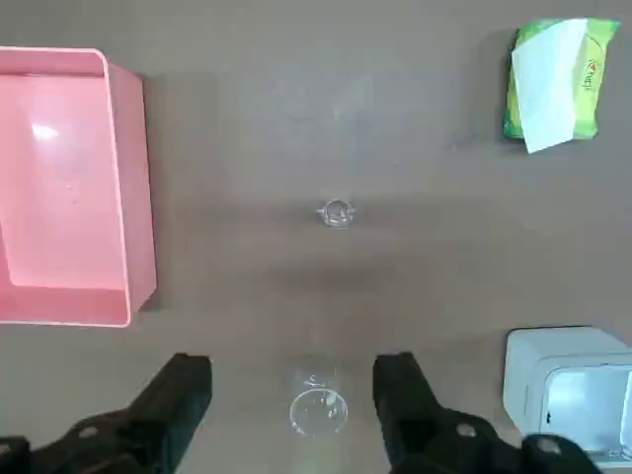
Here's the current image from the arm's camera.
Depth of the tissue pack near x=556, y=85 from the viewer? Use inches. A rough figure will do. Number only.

17

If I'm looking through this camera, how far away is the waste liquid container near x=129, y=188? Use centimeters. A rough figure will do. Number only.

46

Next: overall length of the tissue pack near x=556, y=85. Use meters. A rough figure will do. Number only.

0.14

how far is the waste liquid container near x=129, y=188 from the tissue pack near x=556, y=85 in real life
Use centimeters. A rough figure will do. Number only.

52

